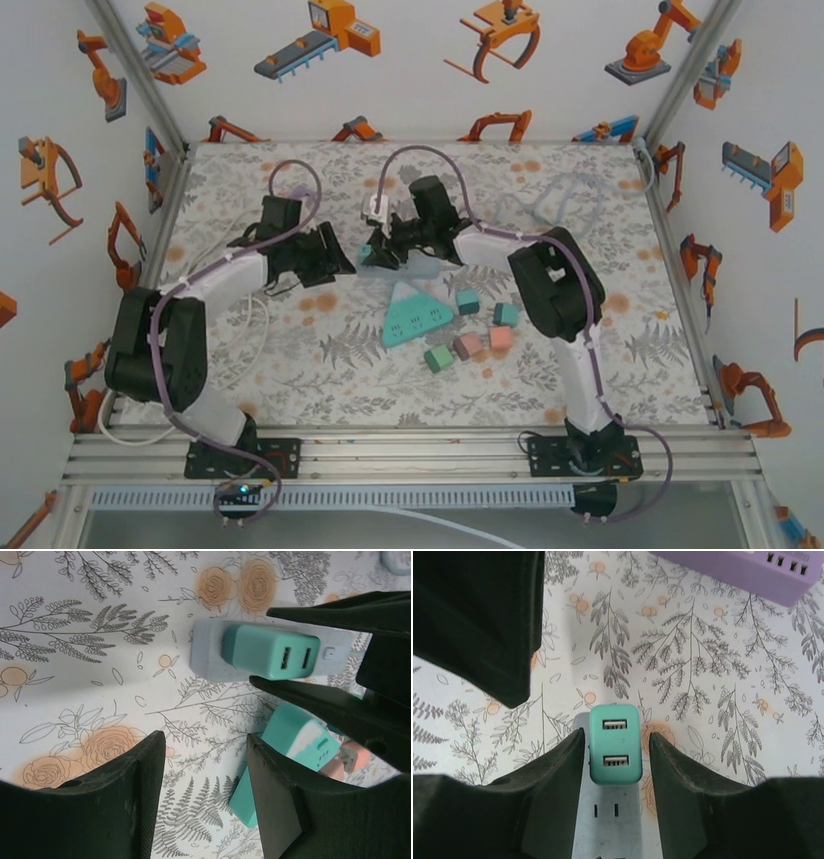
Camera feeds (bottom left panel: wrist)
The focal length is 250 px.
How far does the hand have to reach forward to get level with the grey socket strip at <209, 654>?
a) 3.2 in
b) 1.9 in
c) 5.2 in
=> b)
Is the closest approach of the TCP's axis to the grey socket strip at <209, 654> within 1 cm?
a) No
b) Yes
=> a)
